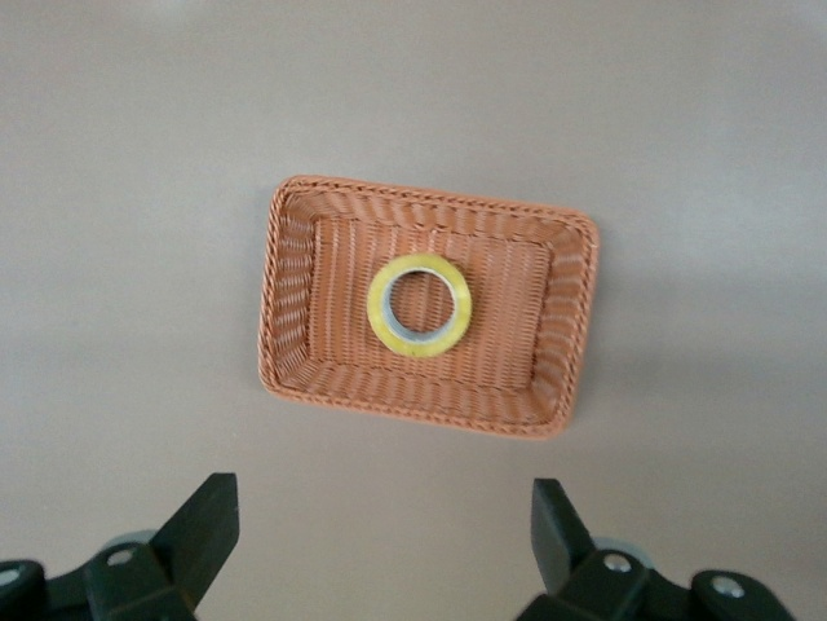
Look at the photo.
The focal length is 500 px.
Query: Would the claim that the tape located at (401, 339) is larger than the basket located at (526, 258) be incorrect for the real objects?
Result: yes
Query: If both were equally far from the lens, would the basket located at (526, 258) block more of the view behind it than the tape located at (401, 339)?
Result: yes
